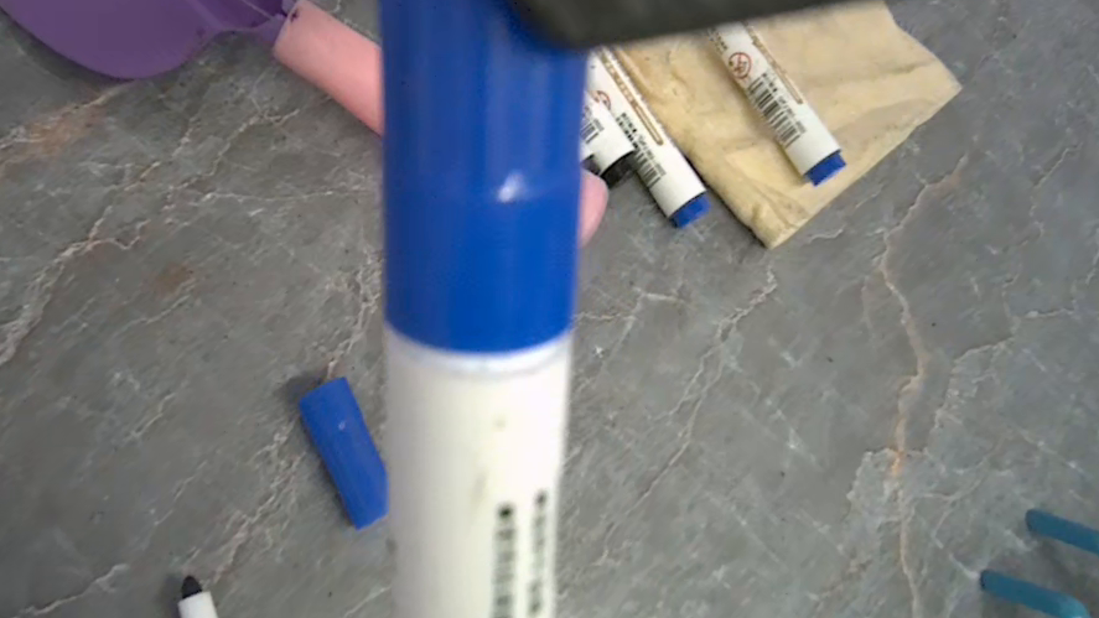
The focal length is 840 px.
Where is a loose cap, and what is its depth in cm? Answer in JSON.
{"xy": [341, 451], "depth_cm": 20.6}
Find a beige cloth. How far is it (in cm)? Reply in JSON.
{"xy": [892, 86], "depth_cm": 32.2}
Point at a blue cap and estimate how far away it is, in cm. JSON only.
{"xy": [465, 154], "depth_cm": 5.0}
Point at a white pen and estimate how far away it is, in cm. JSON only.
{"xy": [477, 556], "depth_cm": 6.1}
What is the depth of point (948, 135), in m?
0.335
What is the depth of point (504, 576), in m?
0.062
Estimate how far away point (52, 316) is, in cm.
20.6
